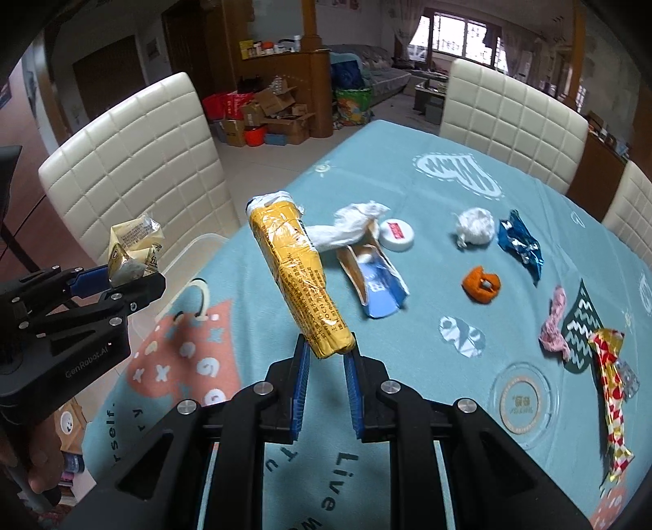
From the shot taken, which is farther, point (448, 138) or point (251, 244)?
point (448, 138)

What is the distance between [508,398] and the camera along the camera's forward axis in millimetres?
159

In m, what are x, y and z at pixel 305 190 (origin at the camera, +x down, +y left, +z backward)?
(-0.119, 0.028, -0.329)

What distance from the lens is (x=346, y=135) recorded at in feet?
6.946

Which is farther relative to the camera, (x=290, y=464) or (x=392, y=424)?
(x=290, y=464)

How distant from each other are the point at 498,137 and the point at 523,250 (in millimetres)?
422

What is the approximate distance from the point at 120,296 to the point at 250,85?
2.460 meters

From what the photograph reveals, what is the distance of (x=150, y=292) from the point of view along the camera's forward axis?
0.428 feet

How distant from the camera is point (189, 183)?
499 mm

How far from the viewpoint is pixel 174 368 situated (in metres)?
0.190

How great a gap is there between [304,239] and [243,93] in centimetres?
242.1

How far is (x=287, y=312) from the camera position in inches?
8.73

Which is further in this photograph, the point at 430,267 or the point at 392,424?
the point at 430,267

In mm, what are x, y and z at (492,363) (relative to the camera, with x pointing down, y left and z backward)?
(78, -151, -180)

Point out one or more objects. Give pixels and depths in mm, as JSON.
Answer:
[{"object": "desk", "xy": [408, 171], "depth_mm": 351}, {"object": "blue carton", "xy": [379, 281], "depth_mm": 235}, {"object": "blue foil wrapper", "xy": [522, 241], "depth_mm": 237}, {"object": "bin", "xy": [179, 261], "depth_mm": 469}]

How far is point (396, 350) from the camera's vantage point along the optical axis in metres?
0.197

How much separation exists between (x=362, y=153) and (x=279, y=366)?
0.394 m

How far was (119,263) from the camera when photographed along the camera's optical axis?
0.105 metres
